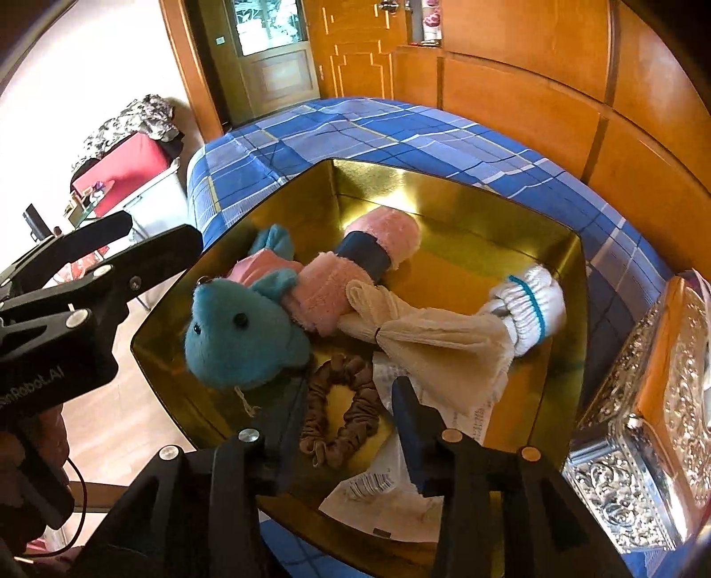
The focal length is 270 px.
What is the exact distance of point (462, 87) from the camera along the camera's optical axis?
1.348 feet

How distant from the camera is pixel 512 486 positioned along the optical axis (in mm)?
56

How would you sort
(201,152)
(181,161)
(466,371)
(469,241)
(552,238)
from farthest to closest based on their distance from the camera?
(181,161)
(201,152)
(469,241)
(552,238)
(466,371)

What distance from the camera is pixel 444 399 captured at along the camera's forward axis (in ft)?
0.407

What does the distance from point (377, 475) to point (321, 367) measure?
0.080 m

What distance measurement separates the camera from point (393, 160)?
1.149ft

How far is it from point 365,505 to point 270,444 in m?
0.079

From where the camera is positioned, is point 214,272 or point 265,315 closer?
point 265,315

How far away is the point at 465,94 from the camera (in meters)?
0.419

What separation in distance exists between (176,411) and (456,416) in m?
0.160

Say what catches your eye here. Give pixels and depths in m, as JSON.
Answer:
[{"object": "blue plush", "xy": [242, 331], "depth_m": 0.146}, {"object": "gold tray", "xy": [449, 187], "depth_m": 0.226}]

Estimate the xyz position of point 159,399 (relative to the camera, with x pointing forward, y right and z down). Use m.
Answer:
(0.130, -0.115, 0.054)

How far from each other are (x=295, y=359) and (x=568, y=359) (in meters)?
0.178

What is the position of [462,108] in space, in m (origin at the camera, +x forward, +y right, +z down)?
(0.453, 0.256, -0.456)

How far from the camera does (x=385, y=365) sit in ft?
0.497

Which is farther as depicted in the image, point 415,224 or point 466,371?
point 415,224

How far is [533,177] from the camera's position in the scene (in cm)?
30.3

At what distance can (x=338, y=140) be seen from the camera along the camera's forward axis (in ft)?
1.356
